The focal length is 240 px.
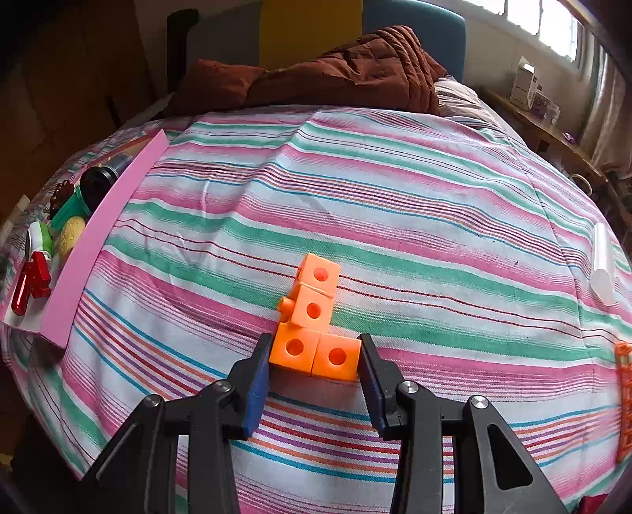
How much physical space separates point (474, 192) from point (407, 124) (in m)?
0.151

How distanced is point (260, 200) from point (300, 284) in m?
0.101

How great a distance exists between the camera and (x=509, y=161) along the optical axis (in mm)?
242

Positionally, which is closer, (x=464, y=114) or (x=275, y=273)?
(x=275, y=273)

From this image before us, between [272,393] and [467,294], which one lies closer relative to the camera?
[272,393]

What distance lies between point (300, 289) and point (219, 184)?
0.151m

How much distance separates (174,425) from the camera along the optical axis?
0.195 ft

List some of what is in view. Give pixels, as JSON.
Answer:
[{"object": "white tube", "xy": [602, 265]}]

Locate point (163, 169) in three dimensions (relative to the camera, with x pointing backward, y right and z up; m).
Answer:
(-0.226, -0.177, 0.125)

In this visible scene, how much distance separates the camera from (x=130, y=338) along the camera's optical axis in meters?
0.119

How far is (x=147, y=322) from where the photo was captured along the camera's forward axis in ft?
0.416

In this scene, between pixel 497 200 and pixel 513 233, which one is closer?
pixel 513 233

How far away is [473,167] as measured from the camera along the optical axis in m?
0.223

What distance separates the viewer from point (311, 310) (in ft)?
0.382

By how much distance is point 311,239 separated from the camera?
16.4 centimetres

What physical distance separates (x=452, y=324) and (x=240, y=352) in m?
0.122

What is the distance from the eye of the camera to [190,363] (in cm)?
11.5

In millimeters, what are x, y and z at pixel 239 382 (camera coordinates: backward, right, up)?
(-79, -27, -38)
